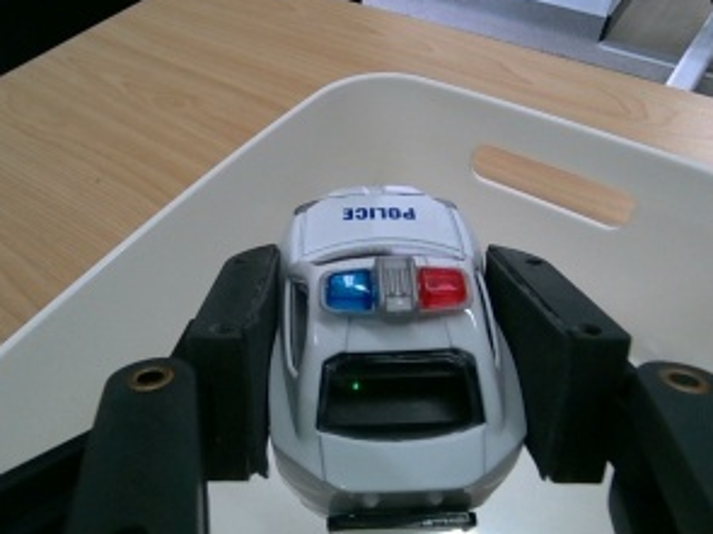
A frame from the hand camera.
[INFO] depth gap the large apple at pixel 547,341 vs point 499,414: Not in this picture.
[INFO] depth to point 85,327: 17.1 cm.
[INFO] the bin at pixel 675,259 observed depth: 21.5 cm.
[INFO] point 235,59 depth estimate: 42.4 cm.
